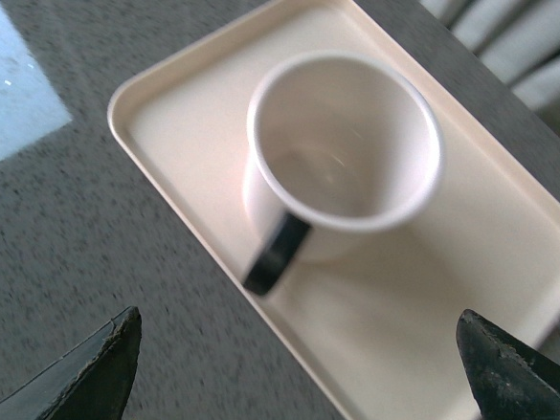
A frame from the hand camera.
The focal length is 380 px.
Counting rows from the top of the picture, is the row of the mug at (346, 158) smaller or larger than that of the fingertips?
Smaller

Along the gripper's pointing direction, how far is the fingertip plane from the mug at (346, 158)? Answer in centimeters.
About 18.1 centimeters

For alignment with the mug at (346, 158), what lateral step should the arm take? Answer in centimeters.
Right: 4.6 centimeters

